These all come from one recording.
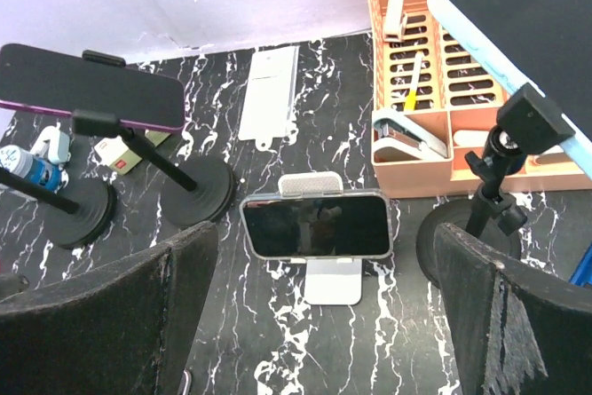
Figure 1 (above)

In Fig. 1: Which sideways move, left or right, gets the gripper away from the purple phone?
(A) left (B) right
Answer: B
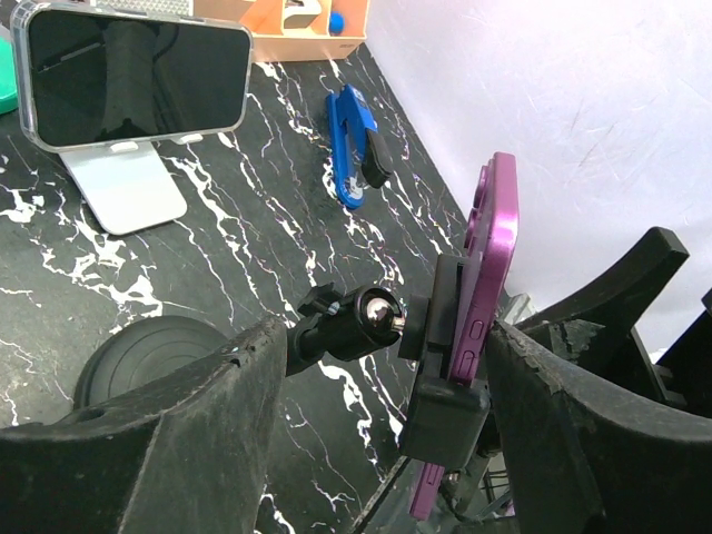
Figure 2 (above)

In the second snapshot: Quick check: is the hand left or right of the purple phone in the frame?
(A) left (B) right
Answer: A
